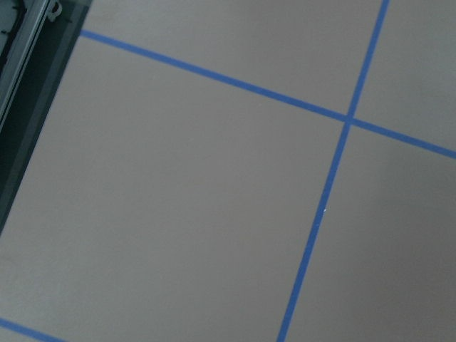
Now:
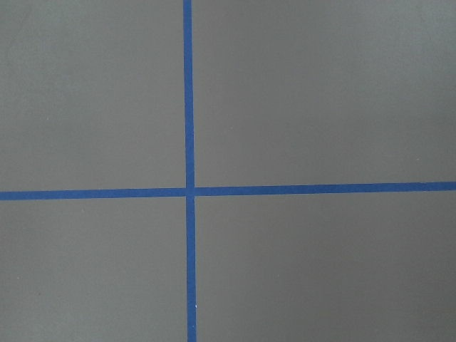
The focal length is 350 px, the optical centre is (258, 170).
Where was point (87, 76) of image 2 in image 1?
out of view
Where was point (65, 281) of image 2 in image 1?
[244, 146]
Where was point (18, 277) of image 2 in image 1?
[207, 128]
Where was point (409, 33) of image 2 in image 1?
out of view
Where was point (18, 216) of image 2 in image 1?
[224, 82]
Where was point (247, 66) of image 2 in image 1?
[441, 40]
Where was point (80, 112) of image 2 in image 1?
[301, 21]
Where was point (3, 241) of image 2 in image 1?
[206, 96]
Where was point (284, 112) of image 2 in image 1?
out of view
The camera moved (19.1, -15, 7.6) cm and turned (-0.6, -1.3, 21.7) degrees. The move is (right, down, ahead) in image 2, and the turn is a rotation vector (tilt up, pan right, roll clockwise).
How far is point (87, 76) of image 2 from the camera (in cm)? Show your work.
Match in image 1: out of view, so can't triangulate
Estimated depth ≈ 39.7 cm
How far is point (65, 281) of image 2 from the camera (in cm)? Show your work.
Match in image 1: (244, 146)
Lens distortion: small
Without the rotation = (244, 146) rotated by (0.6, 1.3, -21.7) degrees = (243, 148)
Disparity in x = 243 - 65 = 178 px
Pixels from centre = 243 - 258 = -15 px
Depth = (focal length × move right - pixels from centre × move ahead) / disparity = (350 × 19.1 - (-15) × 7.6) / 178 = (6685 - (-114)) / 178 = 6799 / 178 = 38.2 cm
